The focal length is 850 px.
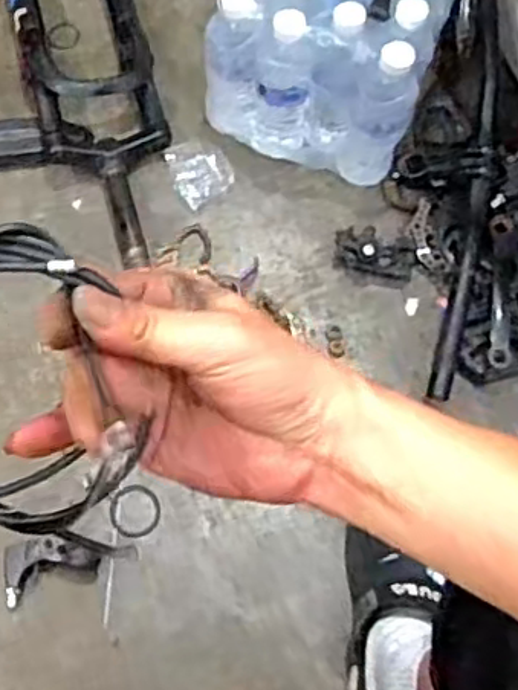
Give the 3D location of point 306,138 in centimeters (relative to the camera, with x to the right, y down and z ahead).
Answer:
(5.8, -25.1, 102.1)

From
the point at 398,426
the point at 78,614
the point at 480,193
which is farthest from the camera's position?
the point at 480,193

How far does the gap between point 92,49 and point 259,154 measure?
0.914 feet

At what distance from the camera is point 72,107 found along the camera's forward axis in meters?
1.08

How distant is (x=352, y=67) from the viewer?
877 millimetres

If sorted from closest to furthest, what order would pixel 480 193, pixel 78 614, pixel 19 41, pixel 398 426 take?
pixel 398 426, pixel 78 614, pixel 480 193, pixel 19 41

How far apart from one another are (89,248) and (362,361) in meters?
0.34

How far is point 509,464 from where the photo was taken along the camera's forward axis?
0.35m

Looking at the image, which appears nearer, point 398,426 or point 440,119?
point 398,426

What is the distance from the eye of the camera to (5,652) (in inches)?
32.61

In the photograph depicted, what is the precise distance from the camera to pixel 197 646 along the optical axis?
0.85m

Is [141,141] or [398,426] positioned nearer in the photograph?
[398,426]

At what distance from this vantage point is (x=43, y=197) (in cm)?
101.0

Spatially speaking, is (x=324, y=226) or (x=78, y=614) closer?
(x=78, y=614)

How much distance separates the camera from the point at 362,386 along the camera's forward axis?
0.37 meters

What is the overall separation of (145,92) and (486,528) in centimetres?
81.4

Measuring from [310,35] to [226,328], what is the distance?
0.61 m

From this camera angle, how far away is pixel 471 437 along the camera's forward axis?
35.9cm

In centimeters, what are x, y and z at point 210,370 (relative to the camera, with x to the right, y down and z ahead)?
(-1.9, 0.9, 33.9)

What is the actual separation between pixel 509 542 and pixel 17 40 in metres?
0.95

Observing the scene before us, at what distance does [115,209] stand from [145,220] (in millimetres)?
41

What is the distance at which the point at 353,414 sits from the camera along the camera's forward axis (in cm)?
36.1

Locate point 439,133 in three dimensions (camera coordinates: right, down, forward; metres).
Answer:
(0.224, -0.265, 1.065)
